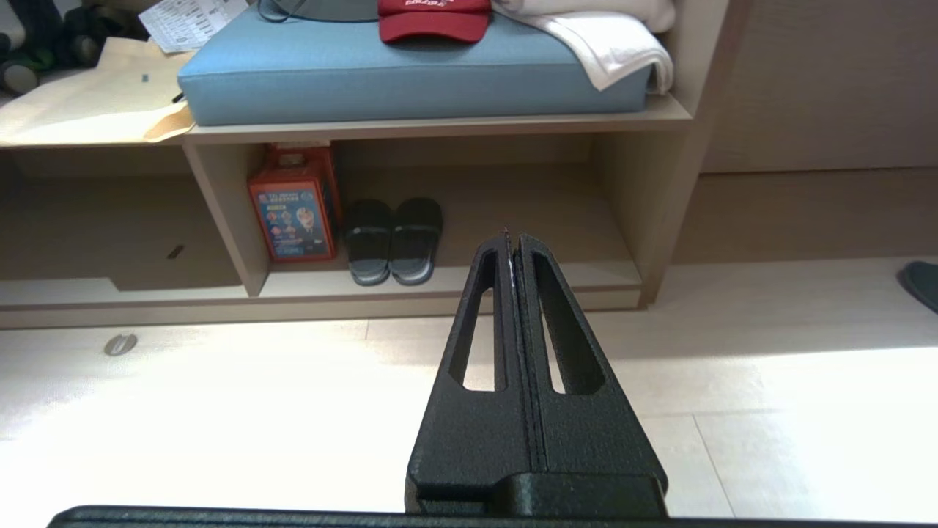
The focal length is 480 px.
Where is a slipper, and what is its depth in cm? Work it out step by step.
Location: (418, 217)
Edge pixels: (392, 238), (437, 244)
Span in pixels = √((437 - 392)² + (244 - 238)²) = 45 px
Physical span ≈ 10.0 cm
Depth = focal length × physical span / span in pixels = 480 × 10.0 / 45 = 106.7 cm
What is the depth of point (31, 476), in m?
0.764
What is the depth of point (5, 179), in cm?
124.6
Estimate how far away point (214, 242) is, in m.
1.084
